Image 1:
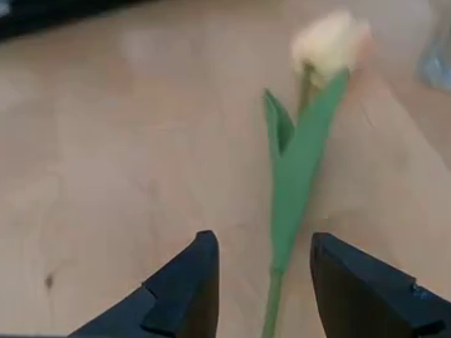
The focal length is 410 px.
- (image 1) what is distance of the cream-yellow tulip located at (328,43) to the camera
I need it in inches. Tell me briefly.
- Close to 8.0 inches.
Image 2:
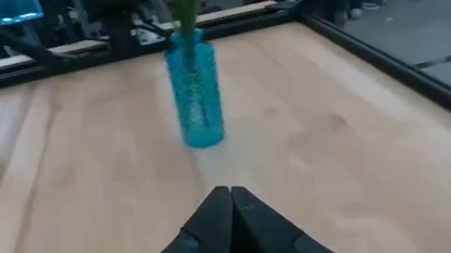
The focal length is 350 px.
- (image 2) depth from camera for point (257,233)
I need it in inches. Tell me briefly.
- Maybe 2.9 inches.
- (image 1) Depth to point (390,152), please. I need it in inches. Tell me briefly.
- Maybe 8.2 inches.
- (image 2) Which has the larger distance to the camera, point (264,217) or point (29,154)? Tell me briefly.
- Farther: point (29,154)
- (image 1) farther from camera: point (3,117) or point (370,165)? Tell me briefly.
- Probably point (3,117).
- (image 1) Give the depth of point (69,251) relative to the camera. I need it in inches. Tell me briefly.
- Roughly 7.7 inches.
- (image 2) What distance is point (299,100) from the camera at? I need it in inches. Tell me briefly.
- 19.2 inches or so.
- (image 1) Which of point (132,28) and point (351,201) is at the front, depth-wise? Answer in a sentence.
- The closer one is point (351,201).
